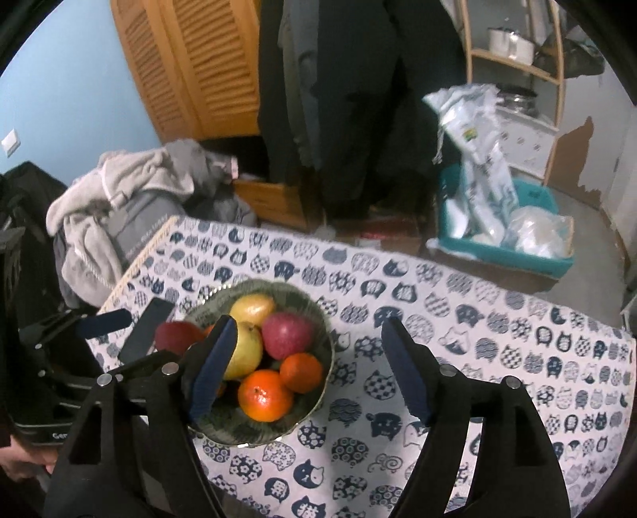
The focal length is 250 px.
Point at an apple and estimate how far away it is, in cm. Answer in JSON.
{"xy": [287, 334], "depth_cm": 27.8}
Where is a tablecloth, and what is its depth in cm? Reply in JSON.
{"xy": [477, 339], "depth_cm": 26.9}
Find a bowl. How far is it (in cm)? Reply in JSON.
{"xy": [318, 394], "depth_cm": 24.5}
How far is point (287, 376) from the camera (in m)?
0.250
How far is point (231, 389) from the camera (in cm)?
29.7
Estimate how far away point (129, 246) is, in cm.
50.0
